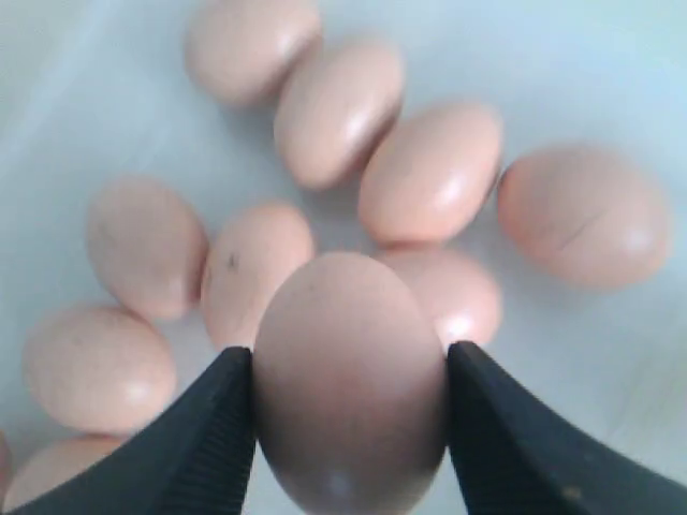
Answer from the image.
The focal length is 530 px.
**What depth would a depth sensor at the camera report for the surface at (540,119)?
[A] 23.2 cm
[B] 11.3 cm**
[A] 23.2 cm

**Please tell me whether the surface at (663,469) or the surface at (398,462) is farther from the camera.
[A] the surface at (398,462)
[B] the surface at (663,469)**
[B] the surface at (663,469)

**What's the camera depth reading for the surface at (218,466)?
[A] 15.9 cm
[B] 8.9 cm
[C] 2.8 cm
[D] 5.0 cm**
[B] 8.9 cm

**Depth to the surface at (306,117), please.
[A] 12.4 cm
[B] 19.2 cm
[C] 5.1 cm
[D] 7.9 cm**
[B] 19.2 cm

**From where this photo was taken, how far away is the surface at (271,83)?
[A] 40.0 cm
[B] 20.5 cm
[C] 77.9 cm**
[B] 20.5 cm

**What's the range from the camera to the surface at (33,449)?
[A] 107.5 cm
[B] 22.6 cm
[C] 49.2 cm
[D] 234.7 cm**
[B] 22.6 cm

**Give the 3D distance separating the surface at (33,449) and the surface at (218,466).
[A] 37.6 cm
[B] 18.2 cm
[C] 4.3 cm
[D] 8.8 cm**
[B] 18.2 cm

